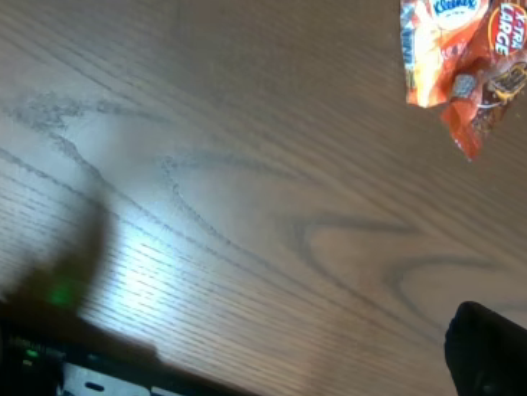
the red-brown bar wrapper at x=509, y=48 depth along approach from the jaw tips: 227 millimeters
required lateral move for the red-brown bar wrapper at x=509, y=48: Right
